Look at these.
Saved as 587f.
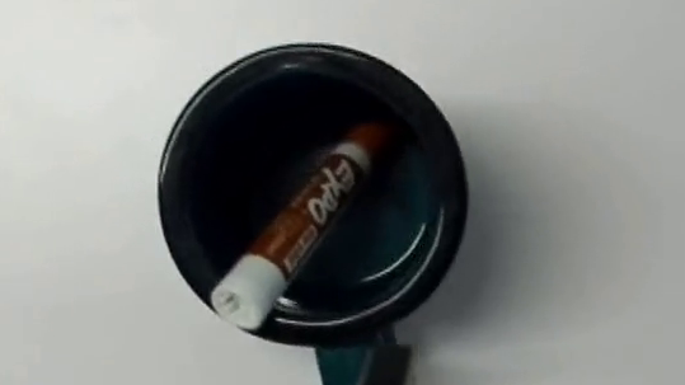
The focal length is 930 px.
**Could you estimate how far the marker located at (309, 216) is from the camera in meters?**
0.335

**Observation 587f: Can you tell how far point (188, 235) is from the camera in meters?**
0.342

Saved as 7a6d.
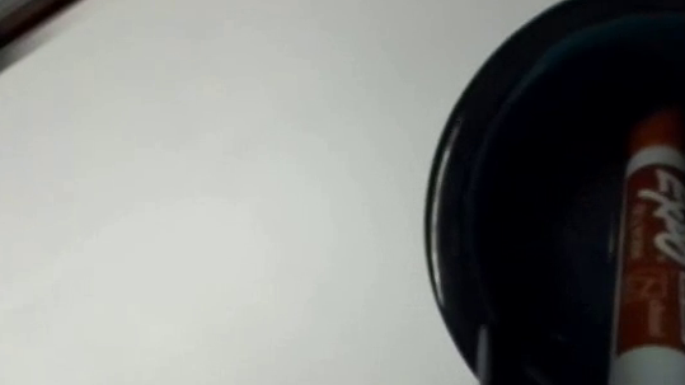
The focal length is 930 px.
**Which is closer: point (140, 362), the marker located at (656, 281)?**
marker located at (656, 281)

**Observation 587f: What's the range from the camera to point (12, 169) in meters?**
0.433

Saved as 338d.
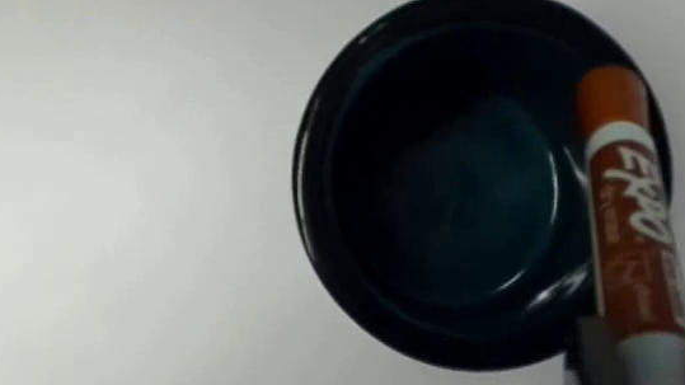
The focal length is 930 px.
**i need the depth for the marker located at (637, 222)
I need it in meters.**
0.188

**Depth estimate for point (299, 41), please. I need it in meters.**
0.346

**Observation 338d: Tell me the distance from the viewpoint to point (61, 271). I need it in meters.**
0.340

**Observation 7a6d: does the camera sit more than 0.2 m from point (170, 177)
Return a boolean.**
true

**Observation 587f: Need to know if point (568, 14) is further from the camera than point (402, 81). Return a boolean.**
true

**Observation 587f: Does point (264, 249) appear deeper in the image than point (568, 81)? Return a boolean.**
false

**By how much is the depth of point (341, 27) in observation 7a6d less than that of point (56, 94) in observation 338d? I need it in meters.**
0.047

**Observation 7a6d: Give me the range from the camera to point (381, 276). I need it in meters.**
0.287

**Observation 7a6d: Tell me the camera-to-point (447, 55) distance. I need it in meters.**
0.290

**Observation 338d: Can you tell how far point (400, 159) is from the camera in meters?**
0.320

